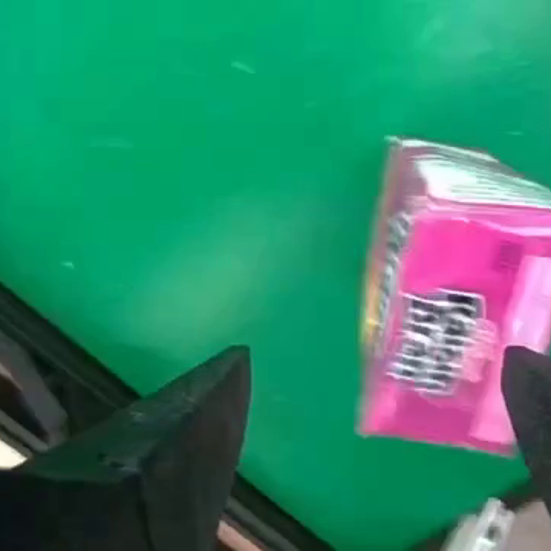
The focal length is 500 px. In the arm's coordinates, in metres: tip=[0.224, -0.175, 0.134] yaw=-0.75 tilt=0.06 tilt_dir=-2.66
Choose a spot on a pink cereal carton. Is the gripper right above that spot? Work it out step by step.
Pink cereal carton: at (479, 239)
Going straight down, the gripper lands at: (375, 327)
Error right in the image: about 0.023 m
Error up in the image: about 0.024 m
Image right, in the arm's axes = (cos(yaw), sin(yaw)) = (cos(-0.75), sin(-0.75)) = (0.732, -0.682)
Image up, in the arm's axes = (-sin(yaw), cos(yaw)) = (0.682, 0.732)
Move = error right * image right + error up * image up = 0.023 * (0.732, -0.682) + 0.024 * (0.682, 0.732) = (0.033, 0.002) m
New position = tip + move = (0.224, -0.175) + (0.033, 0.002) = (0.257, -0.173) m
Distance to move = sqrt(0.033^2 + 0.002^2) = 0.033 m
Lined up (within 0.02 m)? 0.033 >= 0.02, so no
